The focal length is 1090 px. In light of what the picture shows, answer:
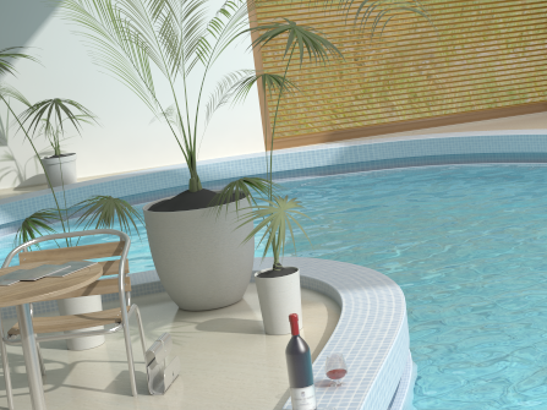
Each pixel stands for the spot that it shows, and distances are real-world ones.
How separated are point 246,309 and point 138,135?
7034 mm

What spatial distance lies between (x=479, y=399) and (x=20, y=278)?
88.6 inches

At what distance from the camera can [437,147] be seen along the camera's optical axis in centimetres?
1247

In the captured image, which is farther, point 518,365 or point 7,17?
point 7,17

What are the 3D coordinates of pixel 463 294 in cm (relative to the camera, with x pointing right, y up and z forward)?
(126, -59, 715)

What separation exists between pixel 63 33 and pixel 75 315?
7.99m

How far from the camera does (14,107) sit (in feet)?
42.6

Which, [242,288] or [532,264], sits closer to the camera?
[242,288]

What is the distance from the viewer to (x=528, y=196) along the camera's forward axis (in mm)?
10093

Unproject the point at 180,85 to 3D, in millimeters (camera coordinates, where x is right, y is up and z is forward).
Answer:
(-1119, 1456, 13248)

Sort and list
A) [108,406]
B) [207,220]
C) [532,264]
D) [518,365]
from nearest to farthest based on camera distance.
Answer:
[108,406], [518,365], [207,220], [532,264]

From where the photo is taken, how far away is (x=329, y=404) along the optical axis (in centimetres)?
459

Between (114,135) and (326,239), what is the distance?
4.64 m

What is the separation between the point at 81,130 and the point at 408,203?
455 centimetres

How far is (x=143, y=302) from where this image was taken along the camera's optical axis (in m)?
7.02

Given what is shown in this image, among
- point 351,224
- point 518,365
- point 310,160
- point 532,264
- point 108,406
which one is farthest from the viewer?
point 310,160

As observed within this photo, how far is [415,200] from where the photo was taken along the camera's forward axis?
1064 centimetres

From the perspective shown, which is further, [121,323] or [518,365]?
[518,365]

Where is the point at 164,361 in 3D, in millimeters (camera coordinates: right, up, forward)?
(-535, -775, 5486)

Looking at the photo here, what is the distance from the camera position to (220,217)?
642 cm

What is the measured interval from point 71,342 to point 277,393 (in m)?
1.60

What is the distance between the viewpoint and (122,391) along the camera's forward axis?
5382mm

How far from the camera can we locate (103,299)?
7.17 meters
